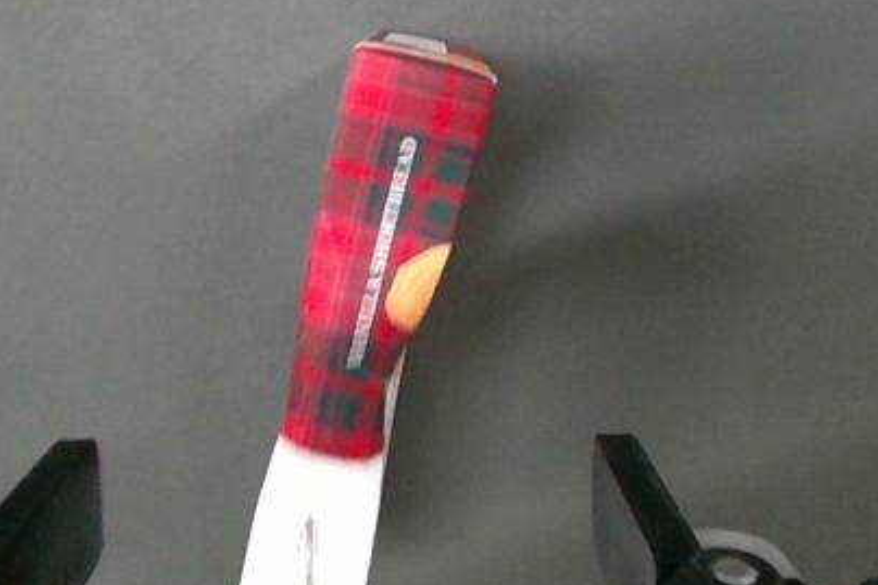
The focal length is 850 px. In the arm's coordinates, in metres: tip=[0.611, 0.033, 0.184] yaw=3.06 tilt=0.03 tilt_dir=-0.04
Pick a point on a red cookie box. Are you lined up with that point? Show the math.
Red cookie box: at (370, 335)
Going straight down, the gripper lands at: (366, 314)
Gap right in the image ≈ 0.001 m
Gap up in the image ≈ -0.007 m
Image right, in the arm's axes = (cos(yaw), sin(yaw)) = (cos(3.06), sin(3.06)) = (-0.997, 0.082)
Image up, in the arm's axes = (-sin(yaw), cos(yaw)) = (-0.082, -0.997)
Move = gap right × image right + gap up × image up = 0.001 × (-0.997, 0.082) + (-0.007) × (-0.082, -0.997) = (0.000, 0.007) m
Goal = tip + move = (0.611, 0.033) + (0.000, 0.007) = (0.611, 0.040) m
Length of the move = √(0.000² + 0.007²) = 0.007 m
Lined up (within 0.02 m)? 0.007 < 0.02, so yes
